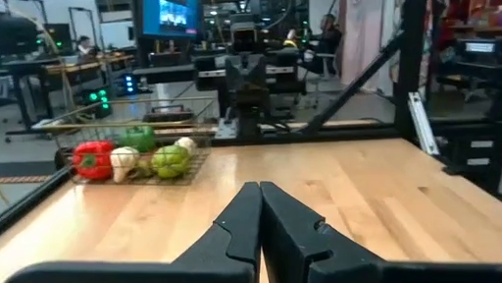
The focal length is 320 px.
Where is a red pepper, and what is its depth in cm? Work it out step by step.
Position in the image: (92, 153)
Edges: (93, 141), (93, 179)
Apparent span = 179 − 141 = 38 px
Actual span ≈ 7.2 cm
Depth = focal length × actual span / apparent span = 320 × 7.2 / 38 = 60.6 cm
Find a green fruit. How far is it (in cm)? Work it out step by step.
Position in the image: (171, 158)
Edges: (152, 166), (189, 157)
Apparent span = √((189 − 152)² + (166 − 157)²) = 38 px
Actual span ≈ 7.0 cm
Depth = focal length × actual span / apparent span = 320 × 7.0 / 38 = 58.9 cm
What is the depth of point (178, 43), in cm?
169.1
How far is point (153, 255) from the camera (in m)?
0.391
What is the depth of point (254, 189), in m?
0.099
